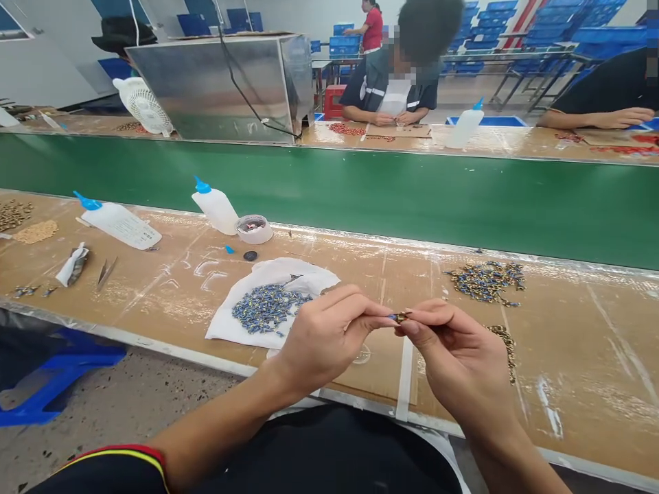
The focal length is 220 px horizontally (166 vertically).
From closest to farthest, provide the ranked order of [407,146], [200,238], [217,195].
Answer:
1. [217,195]
2. [200,238]
3. [407,146]

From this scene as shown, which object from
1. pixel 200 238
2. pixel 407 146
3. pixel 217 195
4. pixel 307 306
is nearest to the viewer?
pixel 307 306

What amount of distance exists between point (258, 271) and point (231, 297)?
87mm

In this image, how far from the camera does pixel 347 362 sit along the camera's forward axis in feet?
0.589

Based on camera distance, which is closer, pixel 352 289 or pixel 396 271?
pixel 352 289

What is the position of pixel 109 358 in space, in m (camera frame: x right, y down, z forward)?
(-1.097, 0.738, 1.002)

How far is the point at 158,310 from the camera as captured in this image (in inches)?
16.69

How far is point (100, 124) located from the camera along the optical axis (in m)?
1.221

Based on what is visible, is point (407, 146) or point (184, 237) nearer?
point (184, 237)

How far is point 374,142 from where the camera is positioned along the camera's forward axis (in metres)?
0.991

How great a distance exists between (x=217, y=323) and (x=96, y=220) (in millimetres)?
386

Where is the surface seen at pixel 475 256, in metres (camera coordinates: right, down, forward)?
(0.337, 0.031, 0.529)

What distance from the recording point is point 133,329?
40.2 cm

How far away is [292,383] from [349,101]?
1.482 metres

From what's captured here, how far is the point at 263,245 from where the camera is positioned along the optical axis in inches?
21.11

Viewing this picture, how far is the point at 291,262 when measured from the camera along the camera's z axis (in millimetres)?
463

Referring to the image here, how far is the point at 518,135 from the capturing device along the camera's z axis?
1.022 meters

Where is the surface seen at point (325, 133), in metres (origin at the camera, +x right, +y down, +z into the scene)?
(-0.022, -0.736, 1.067)

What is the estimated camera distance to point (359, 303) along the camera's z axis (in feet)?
0.604

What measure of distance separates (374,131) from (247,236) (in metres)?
0.975

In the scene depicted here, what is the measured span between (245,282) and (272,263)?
0.077 metres

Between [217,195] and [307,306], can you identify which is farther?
[217,195]

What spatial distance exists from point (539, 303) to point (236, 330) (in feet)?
1.926
